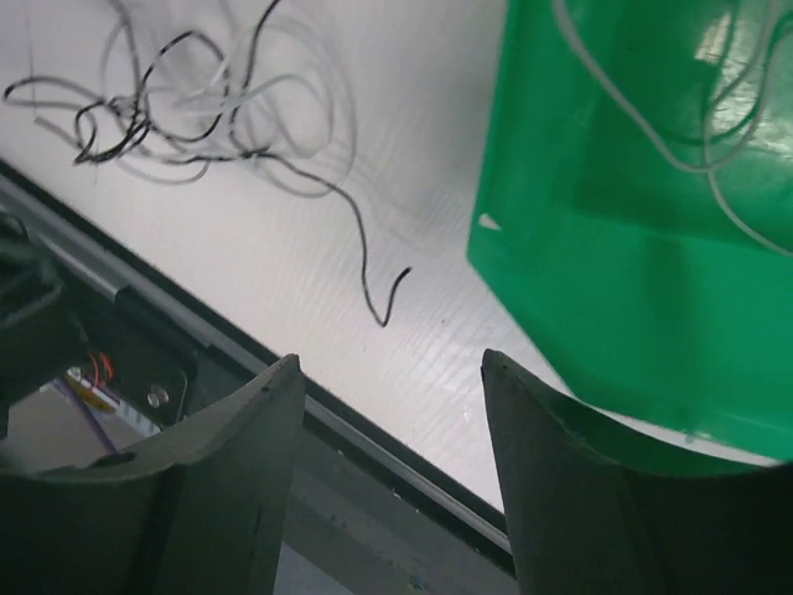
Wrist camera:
How much space is there between your fingertips and the green tray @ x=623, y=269, in cm? A rough figure will do. Number only. -> 8
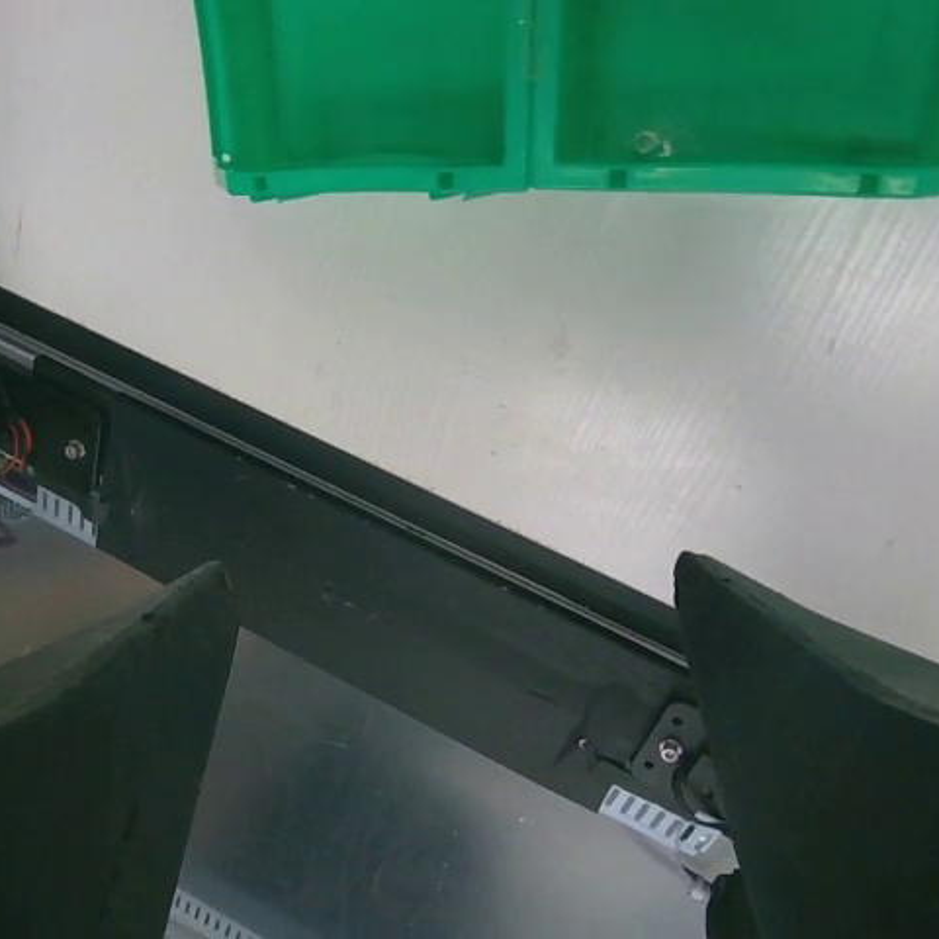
How much space is there between your fingertips and the green tray @ x=335, y=96, in cm? A rough figure will do. Number only. -> 34
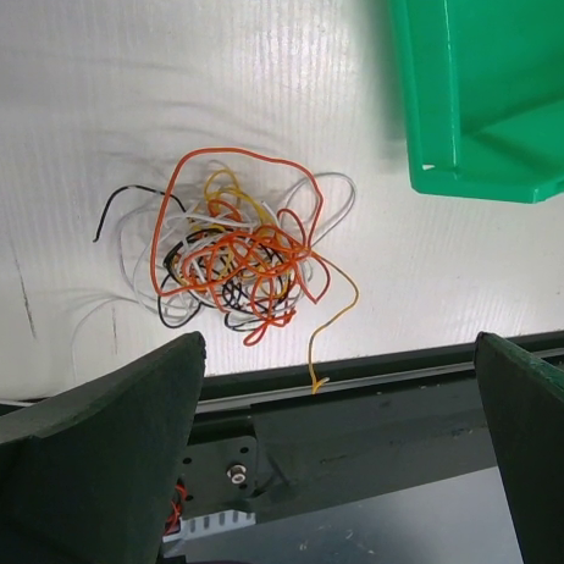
How much space is there between your fingertips and the green tray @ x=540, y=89, in cm? A rough figure will do. Number only. -> 23
